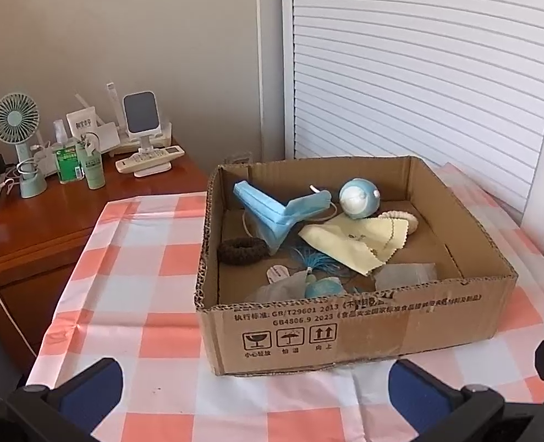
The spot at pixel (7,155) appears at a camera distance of 813 mm.
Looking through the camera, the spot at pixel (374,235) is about 443 mm away.
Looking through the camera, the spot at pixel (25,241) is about 592 mm away.
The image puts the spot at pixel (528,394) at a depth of 271 mm.
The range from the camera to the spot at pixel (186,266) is 436 mm.
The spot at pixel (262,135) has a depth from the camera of 1164 mm.
